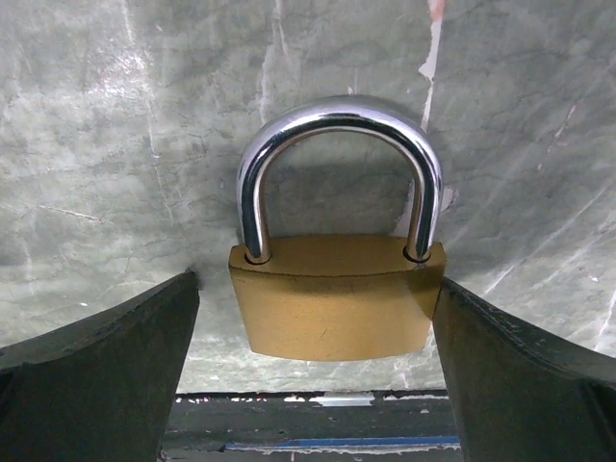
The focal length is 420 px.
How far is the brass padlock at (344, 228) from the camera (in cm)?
12.0
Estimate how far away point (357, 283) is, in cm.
12.6
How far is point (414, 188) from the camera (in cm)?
11.3
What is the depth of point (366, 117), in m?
0.098
